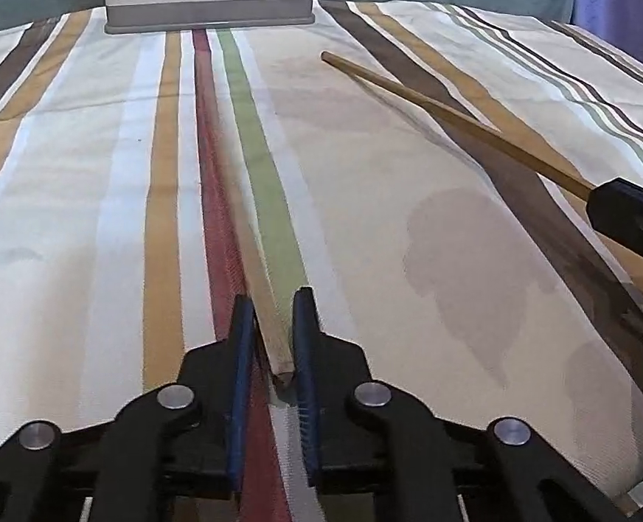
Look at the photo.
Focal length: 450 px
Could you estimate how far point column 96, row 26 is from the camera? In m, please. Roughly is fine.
0.32 meters
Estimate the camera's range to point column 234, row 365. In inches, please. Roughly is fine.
4 inches
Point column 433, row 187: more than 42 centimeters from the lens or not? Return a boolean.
False
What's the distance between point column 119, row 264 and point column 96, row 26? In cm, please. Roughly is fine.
30 centimeters
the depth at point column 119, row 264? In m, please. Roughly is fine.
0.14 meters
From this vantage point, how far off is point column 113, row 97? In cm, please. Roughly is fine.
23 centimeters
